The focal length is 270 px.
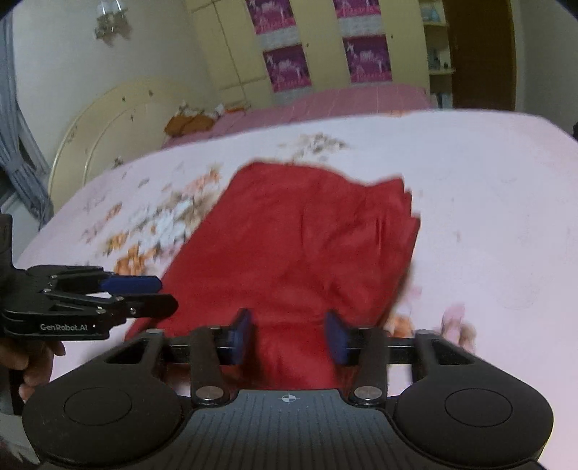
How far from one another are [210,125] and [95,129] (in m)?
0.900

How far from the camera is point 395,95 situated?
1.484 m

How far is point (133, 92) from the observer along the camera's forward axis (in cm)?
142.9

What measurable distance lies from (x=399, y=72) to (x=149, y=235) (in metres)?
2.424

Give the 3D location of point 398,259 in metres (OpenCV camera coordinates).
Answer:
(0.077, 0.005, 0.182)

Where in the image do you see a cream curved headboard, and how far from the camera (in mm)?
[104,134], 1289 mm

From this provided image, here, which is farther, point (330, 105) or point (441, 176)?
point (330, 105)

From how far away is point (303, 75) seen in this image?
6.958 ft

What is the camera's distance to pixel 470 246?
27.8cm

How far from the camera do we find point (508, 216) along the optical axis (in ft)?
0.953

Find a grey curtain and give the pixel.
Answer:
[7, 129]

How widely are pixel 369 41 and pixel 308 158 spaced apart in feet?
6.926

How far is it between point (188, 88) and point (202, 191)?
6.828 ft

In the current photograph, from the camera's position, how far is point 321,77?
6.883ft

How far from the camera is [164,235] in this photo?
1.472ft

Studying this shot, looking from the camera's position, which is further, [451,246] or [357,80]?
[357,80]

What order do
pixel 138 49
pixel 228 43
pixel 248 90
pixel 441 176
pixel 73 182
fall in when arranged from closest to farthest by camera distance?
pixel 441 176 → pixel 73 182 → pixel 138 49 → pixel 228 43 → pixel 248 90

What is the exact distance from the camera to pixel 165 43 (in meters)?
1.606

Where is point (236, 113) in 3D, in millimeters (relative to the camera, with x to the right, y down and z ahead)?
(-452, -1177, 2054)
